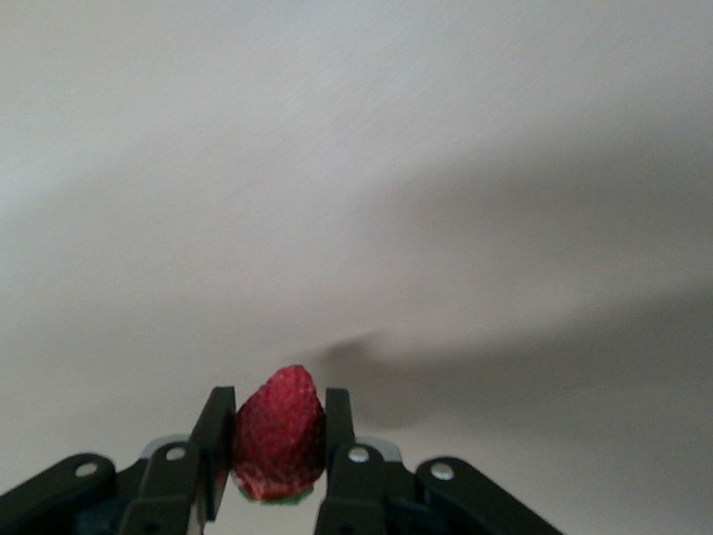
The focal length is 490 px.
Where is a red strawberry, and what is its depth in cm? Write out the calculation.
Pixel: (279, 438)
Edge pixels: (278, 371), (278, 499)
Size in pixels = 499 − 371 = 128 px
Actual size ≈ 3.5 cm
Distance from the camera = focal length × actual size ÷ size in pixels = 490 × 3.5 ÷ 128 = 13.4 cm
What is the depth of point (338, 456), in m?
0.116
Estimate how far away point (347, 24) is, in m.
0.155
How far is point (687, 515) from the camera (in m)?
0.152
